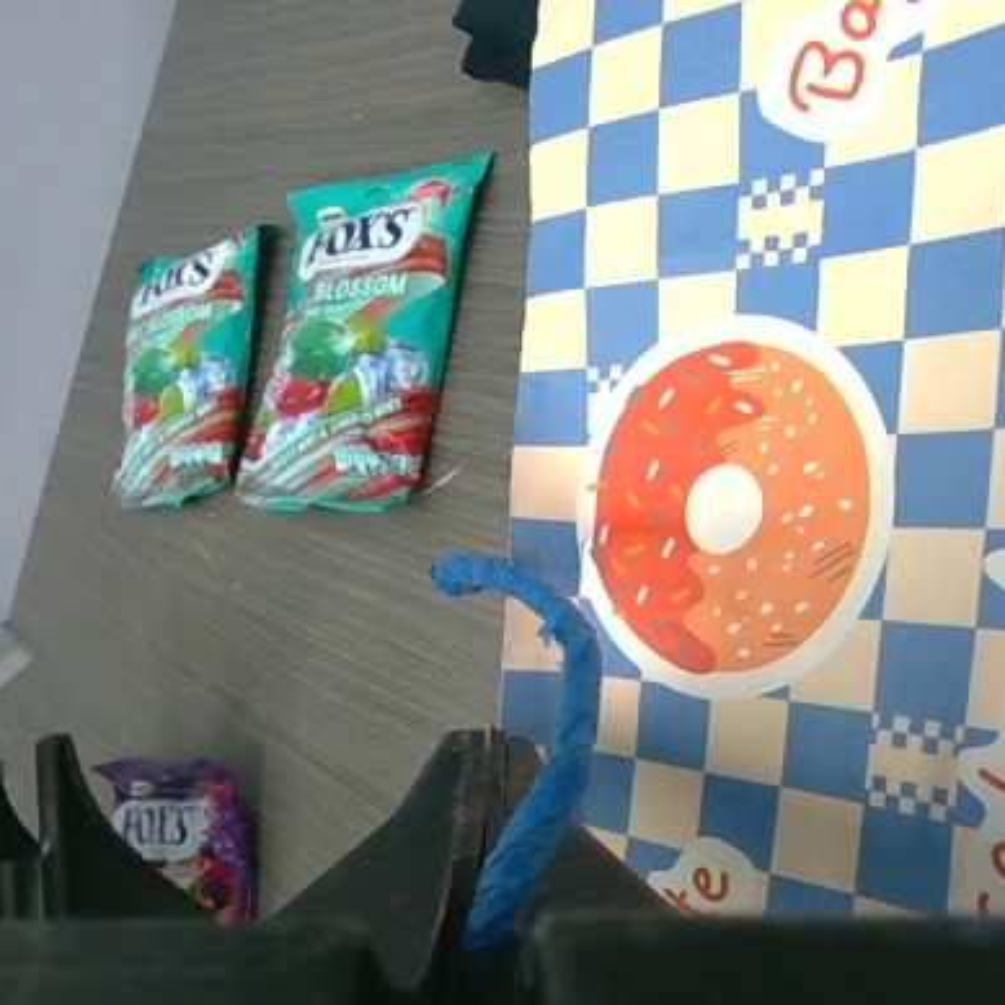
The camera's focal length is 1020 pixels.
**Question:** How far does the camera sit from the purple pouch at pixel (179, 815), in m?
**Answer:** 0.510 meters, roughly.

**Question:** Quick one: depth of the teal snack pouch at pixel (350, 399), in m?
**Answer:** Approximately 0.466 meters.

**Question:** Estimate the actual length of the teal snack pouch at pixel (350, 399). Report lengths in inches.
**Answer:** 6.3 inches or so.

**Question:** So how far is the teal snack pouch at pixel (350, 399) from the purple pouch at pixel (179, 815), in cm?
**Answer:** approx 22.4 centimeters

